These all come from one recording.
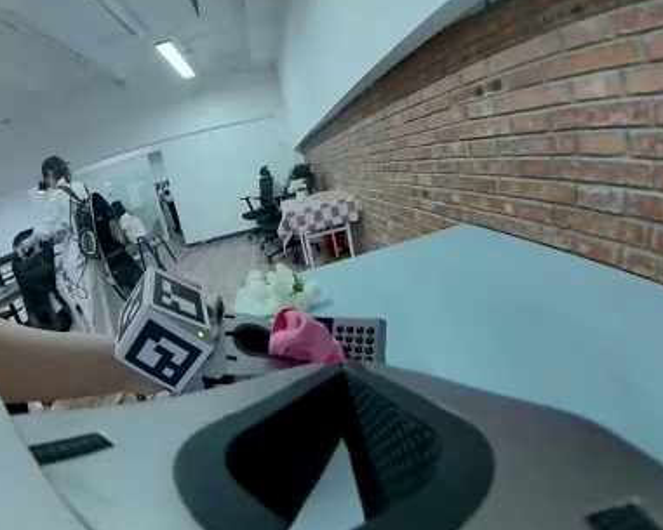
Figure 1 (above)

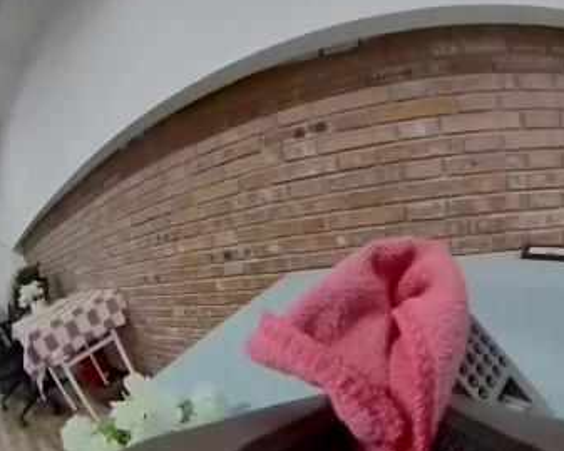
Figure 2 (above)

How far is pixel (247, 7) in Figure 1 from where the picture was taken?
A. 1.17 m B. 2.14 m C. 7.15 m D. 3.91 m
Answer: B
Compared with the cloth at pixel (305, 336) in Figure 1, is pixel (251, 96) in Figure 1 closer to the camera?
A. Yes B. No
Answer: B
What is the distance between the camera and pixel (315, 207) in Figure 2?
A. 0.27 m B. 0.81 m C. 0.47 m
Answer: B
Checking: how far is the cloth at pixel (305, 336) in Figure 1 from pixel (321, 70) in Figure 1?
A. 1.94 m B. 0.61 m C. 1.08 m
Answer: A
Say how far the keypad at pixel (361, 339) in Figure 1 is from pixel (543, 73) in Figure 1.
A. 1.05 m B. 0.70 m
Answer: B
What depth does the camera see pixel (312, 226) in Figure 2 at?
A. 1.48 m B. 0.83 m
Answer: B
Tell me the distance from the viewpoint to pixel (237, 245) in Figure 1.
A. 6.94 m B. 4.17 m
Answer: B
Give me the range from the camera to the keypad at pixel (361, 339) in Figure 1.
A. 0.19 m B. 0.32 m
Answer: B
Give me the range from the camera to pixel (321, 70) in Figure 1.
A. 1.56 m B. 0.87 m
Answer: A
